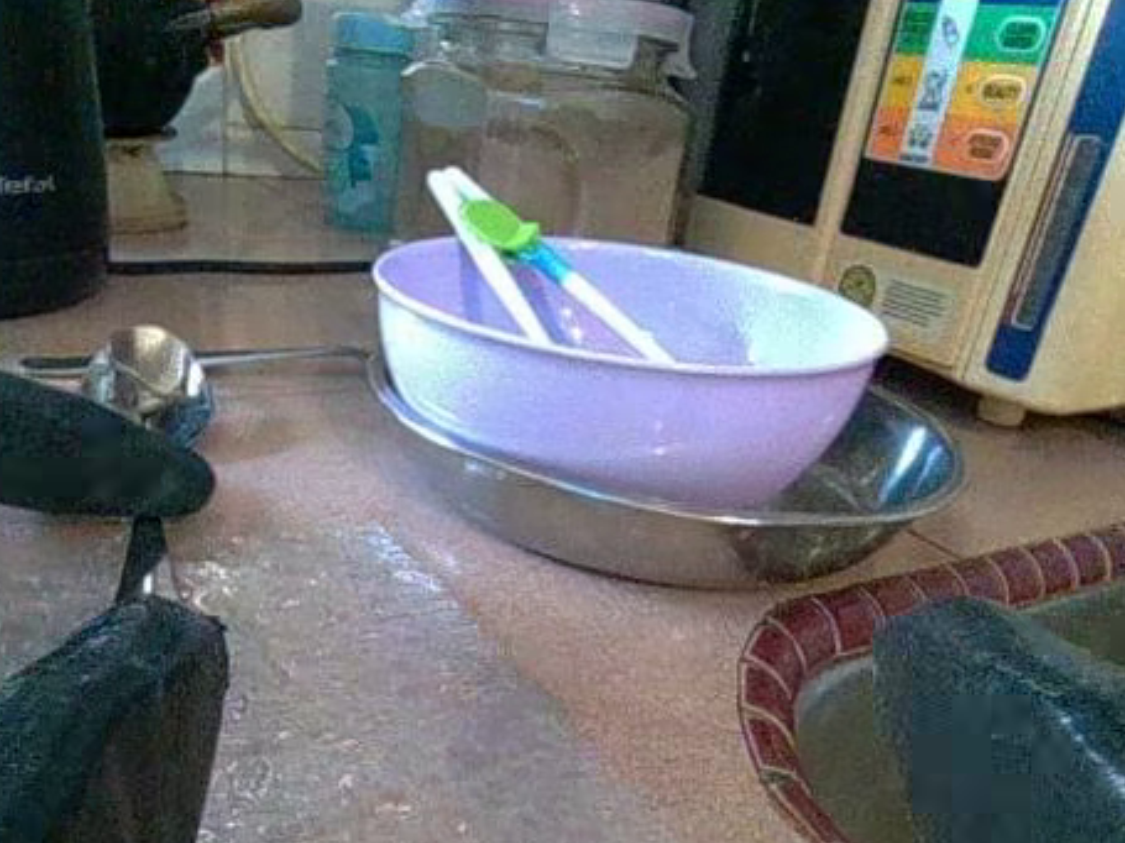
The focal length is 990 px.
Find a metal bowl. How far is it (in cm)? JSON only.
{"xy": [891, 470], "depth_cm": 31.3}
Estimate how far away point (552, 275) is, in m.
0.33
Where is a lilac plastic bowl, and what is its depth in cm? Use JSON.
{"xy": [715, 428], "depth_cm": 23.6}
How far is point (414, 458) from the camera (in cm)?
32.7
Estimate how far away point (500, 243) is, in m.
0.32
